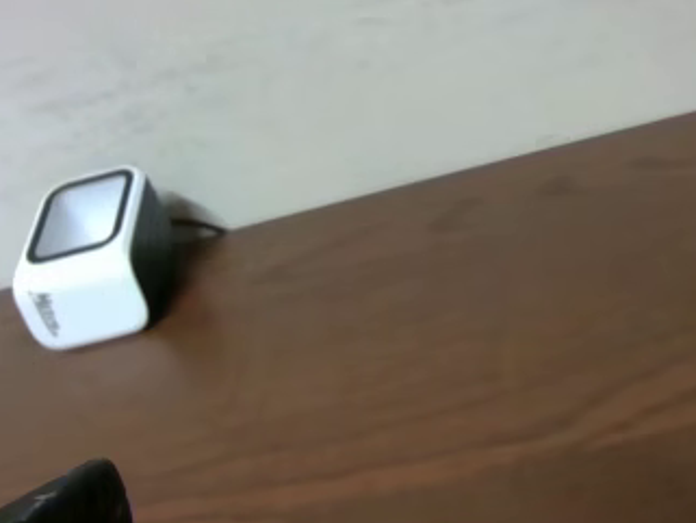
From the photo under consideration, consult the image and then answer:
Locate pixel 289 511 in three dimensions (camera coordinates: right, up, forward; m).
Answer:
(-0.025, -0.114, 0.332)

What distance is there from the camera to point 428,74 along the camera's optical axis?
0.553 meters

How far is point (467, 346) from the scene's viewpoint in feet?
1.281

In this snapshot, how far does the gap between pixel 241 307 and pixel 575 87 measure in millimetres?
311

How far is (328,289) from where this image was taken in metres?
0.495

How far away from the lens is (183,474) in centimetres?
38.2

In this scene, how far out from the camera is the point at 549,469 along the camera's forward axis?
0.297 meters

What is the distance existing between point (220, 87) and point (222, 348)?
0.700ft

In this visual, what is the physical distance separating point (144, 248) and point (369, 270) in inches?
6.48

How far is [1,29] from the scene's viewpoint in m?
0.563

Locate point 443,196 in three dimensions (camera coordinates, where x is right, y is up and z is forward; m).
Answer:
(0.078, 0.052, 0.564)

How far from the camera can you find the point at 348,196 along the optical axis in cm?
61.1

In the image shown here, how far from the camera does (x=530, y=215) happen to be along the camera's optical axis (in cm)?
49.2

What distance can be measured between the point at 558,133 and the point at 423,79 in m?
0.121

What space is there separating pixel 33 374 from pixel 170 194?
17.7cm

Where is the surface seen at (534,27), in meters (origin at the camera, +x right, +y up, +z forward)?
(0.144, 0.181, 0.527)

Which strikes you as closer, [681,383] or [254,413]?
[681,383]

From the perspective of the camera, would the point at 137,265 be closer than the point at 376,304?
No

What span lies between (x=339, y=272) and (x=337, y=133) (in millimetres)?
132

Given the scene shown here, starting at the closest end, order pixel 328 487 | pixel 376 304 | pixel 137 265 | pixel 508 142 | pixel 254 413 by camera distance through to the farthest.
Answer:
pixel 328 487 → pixel 254 413 → pixel 376 304 → pixel 137 265 → pixel 508 142

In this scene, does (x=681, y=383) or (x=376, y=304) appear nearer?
(x=681, y=383)

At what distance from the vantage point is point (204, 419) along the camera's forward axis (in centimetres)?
41.4

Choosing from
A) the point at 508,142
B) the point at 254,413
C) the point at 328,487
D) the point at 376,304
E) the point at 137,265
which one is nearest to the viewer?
the point at 328,487
